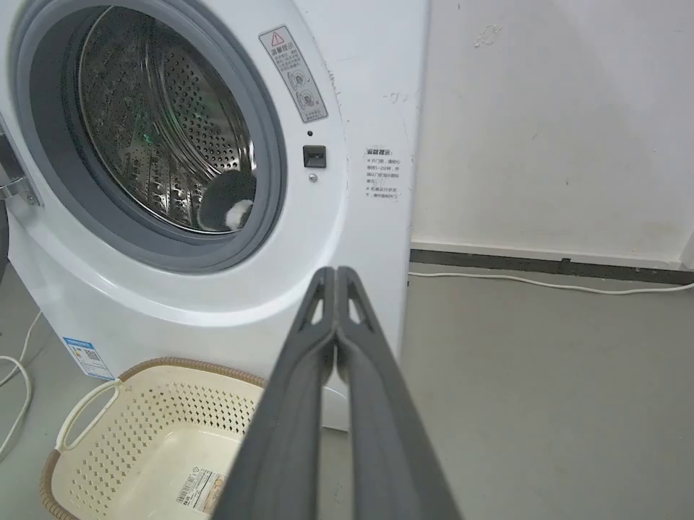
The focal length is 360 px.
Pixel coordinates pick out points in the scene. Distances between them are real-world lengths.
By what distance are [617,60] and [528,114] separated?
17.2 centimetres

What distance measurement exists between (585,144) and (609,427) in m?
0.553

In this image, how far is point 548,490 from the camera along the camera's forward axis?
1.747 feet

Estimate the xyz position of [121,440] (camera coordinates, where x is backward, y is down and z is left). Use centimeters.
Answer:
(-52.4, 28.2, 35.1)

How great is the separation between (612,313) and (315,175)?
0.812m

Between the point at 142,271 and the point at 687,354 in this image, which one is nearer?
the point at 142,271

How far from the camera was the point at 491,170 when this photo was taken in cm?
82.7

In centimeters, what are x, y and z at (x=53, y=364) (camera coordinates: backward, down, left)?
(-73.2, 23.1, 64.7)

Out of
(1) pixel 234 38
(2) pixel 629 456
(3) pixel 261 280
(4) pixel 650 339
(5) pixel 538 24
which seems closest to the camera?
(1) pixel 234 38

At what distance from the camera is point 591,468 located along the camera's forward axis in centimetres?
55.5

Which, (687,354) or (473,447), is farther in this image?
(687,354)

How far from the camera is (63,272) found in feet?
1.639

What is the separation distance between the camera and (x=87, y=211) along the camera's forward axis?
0.450m

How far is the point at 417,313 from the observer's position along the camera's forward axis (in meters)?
0.844

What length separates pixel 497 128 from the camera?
777 millimetres

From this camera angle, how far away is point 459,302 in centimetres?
86.9

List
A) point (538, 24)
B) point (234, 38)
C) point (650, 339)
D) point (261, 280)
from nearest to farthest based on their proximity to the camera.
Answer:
point (234, 38) → point (261, 280) → point (538, 24) → point (650, 339)

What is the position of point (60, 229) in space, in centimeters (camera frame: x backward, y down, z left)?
(-47.9, -4.4, 41.3)

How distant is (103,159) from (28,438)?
21.11 inches

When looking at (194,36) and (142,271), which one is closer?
(194,36)

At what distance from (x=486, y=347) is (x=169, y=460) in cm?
63.4

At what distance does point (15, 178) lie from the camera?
43.0cm

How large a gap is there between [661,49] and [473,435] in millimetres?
777
